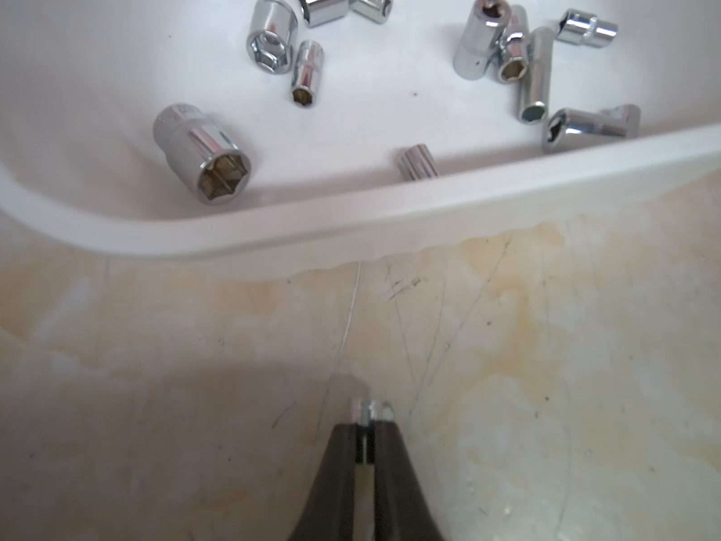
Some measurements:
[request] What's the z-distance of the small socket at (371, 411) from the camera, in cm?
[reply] 10.8 cm
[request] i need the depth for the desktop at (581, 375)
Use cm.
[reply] 11.5 cm
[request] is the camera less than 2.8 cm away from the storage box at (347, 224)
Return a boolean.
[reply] false
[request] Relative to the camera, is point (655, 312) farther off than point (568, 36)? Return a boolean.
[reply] false
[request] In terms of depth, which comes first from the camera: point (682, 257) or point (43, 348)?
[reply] point (43, 348)
